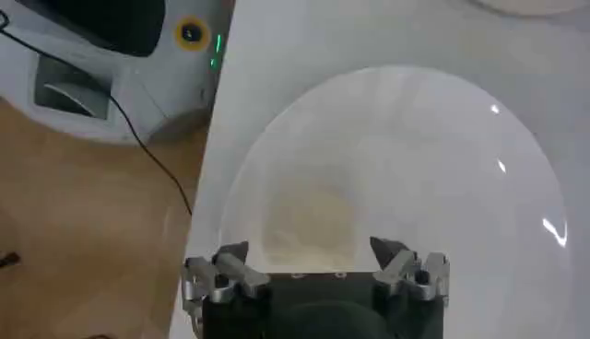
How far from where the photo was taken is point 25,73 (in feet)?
2.291

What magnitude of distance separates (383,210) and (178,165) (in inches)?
33.50

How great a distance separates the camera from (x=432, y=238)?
27.4 centimetres

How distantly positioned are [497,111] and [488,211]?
3.57 inches

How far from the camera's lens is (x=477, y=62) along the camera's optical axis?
291mm

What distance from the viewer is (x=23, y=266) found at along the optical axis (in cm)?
91.7

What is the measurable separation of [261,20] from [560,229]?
33.0cm

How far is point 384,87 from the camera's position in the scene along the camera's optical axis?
257mm

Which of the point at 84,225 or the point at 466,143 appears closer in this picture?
the point at 466,143

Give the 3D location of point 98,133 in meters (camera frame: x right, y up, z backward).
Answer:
(-0.509, 0.104, -0.761)

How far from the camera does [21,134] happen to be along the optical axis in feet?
3.056

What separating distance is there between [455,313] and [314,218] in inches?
6.23

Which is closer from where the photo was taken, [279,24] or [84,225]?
[279,24]

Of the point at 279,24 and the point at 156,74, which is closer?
the point at 279,24

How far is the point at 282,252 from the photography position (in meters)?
0.255

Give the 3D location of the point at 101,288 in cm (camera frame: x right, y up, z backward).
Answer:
(-61.9, -36.4, -94.2)

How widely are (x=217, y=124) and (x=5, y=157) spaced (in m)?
1.069

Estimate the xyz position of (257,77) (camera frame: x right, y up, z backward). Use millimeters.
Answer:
(-35, 84, -264)

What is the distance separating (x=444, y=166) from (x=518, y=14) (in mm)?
170

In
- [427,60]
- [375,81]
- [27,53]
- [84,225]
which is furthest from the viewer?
[84,225]

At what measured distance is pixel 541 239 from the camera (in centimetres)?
27.4

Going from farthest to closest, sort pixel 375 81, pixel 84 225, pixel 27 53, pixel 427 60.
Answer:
pixel 84 225, pixel 27 53, pixel 427 60, pixel 375 81

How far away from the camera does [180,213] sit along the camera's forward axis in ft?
3.207
